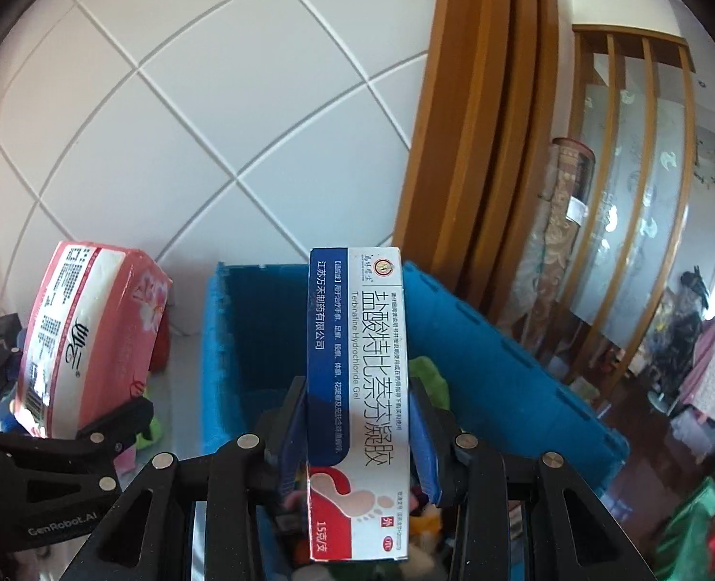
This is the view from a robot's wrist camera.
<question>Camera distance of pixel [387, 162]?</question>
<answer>Around 815 millimeters.</answer>
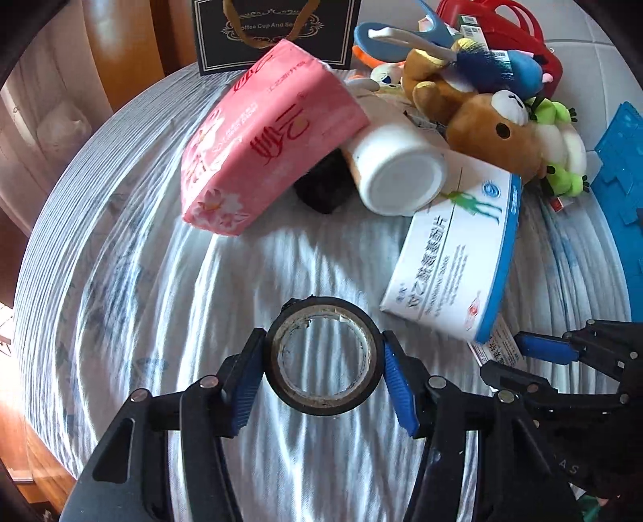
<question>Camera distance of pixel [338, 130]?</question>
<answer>Around 109 millimeters.</answer>
